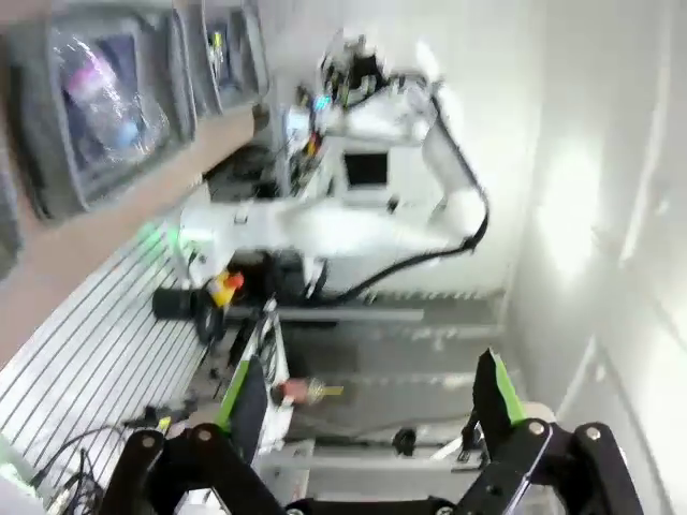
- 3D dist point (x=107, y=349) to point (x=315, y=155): 6.2 feet
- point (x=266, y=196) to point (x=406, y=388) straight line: 6.2 feet
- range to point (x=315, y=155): 7.5 feet
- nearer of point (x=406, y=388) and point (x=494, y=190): point (x=406, y=388)
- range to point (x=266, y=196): 6.7 feet
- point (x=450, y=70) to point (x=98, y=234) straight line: 10.7 feet
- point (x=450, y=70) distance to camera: 9.8 feet
